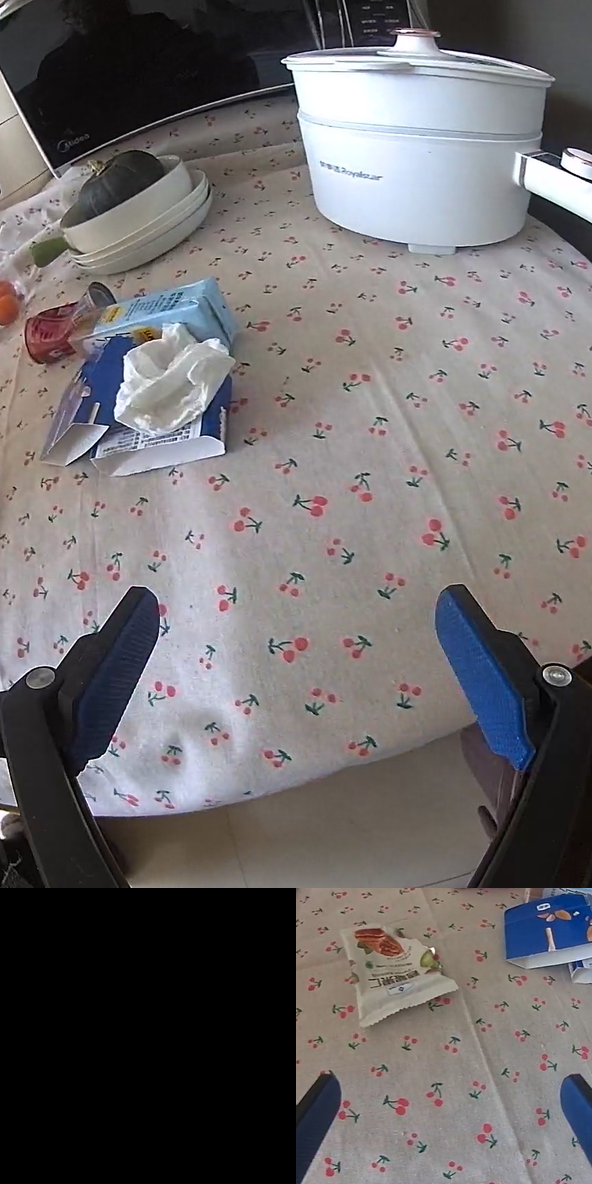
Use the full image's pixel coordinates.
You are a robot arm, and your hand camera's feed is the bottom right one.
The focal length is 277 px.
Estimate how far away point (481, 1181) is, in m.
0.16
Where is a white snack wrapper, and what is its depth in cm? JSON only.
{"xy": [389, 975], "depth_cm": 22.1}
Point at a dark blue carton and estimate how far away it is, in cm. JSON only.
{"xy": [556, 930], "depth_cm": 23.5}
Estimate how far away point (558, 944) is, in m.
0.23
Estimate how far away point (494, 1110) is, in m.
0.18
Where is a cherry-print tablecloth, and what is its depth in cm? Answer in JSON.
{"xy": [461, 1060], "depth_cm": 20.2}
